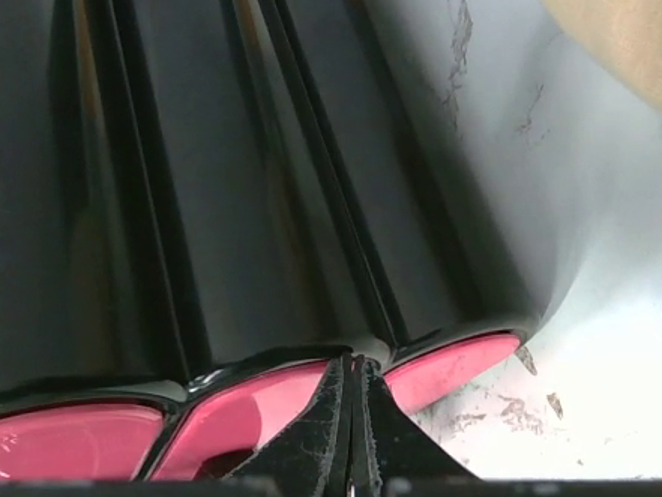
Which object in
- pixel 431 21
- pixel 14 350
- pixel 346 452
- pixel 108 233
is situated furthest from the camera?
pixel 431 21

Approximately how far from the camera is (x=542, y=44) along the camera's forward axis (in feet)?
0.637

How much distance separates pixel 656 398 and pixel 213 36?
17.1 centimetres

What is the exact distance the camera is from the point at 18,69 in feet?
0.534

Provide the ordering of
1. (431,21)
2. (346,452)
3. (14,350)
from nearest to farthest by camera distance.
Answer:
(346,452) → (14,350) → (431,21)

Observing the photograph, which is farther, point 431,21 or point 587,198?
point 431,21

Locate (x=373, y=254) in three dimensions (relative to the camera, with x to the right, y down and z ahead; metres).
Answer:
(0.012, 0.002, 0.168)

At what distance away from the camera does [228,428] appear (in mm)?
162

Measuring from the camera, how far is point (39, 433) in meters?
0.135

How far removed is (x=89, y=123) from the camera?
0.165m

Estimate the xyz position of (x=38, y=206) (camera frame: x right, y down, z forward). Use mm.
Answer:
(-70, -10, 146)

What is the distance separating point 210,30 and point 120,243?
77mm

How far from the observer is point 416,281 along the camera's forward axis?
164 millimetres

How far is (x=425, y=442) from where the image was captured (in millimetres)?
89

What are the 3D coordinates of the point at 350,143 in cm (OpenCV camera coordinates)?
(0.6, -3.2, 18.3)

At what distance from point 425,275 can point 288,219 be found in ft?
0.135

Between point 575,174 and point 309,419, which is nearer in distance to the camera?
point 309,419

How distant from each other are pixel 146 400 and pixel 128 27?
117 mm

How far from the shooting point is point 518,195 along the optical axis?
0.207 metres

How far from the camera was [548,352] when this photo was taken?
0.196 metres

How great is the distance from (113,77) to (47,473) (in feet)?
0.370

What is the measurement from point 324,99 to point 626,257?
0.104 metres

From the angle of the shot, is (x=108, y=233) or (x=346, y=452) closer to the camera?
(x=346, y=452)
